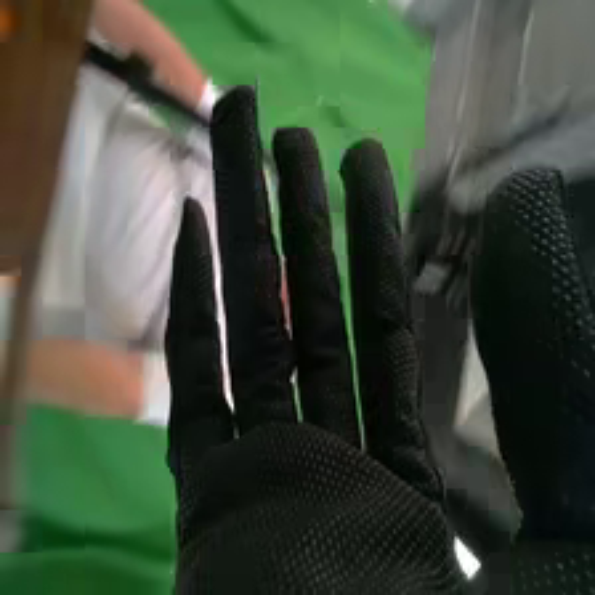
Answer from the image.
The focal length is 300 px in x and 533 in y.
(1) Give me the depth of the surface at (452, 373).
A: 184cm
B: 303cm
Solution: B: 303cm
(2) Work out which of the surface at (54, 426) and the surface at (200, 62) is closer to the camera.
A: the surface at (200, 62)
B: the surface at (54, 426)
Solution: B: the surface at (54, 426)
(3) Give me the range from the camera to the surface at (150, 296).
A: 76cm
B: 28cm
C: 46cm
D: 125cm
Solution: A: 76cm
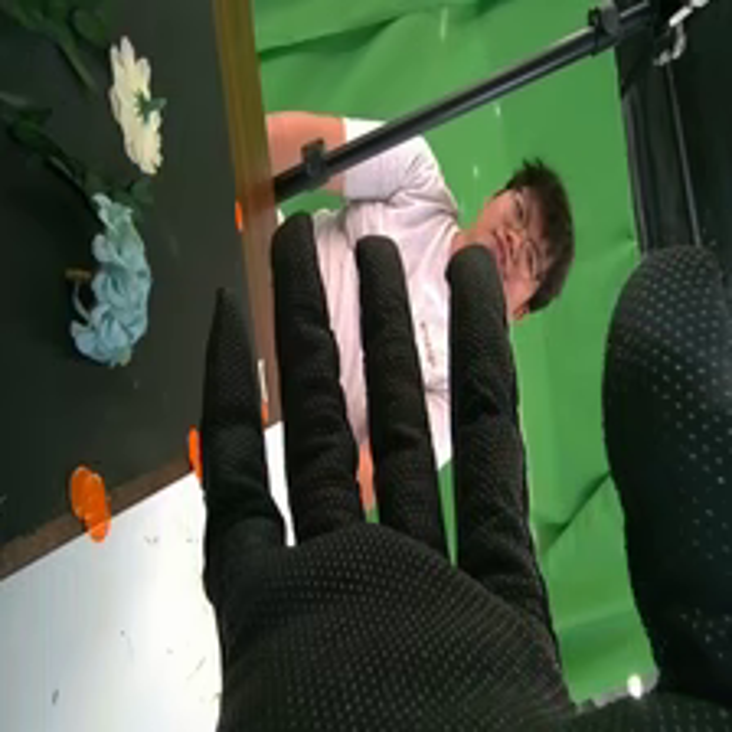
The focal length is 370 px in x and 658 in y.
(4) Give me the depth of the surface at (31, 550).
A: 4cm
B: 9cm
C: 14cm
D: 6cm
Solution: C: 14cm
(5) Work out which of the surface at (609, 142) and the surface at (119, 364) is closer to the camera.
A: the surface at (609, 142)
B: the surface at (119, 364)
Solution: B: the surface at (119, 364)
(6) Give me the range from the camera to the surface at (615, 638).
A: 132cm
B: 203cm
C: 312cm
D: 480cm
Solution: A: 132cm
